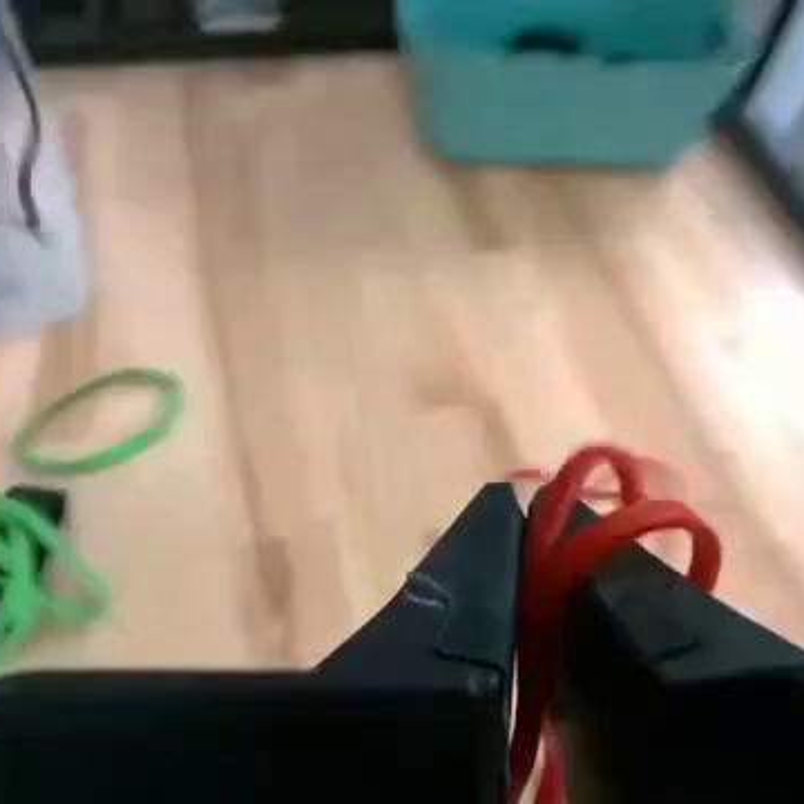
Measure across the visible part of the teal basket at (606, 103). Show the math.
Actual size ≈ 18.6 cm
Edges: (412, 83), (735, 83)
Size in the image = 735 - 412 = 323 px
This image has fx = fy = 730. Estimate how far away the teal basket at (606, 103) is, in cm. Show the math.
Depth = focal length · actual size / size in the image = 730 · 18.6 / 323 = 42.0 cm
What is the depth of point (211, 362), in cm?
34.0
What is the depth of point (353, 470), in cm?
31.7
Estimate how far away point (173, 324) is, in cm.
35.1
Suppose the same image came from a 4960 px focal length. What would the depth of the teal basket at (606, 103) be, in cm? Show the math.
Depth = focal length · actual size / size in the image = 4960 · 18.6 / 323 = 285.6 cm
